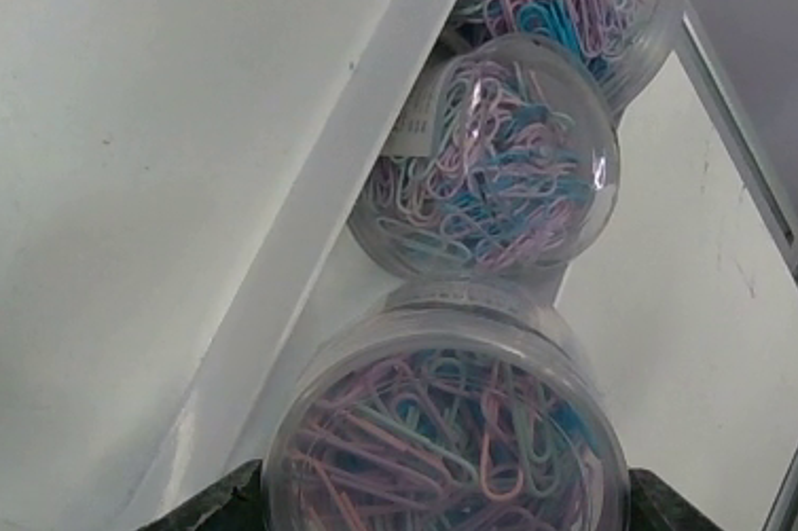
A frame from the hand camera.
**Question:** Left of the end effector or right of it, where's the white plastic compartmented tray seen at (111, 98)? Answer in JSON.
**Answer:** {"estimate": "left"}

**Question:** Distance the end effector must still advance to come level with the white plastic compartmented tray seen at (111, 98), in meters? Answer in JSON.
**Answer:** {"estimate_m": 0.088}

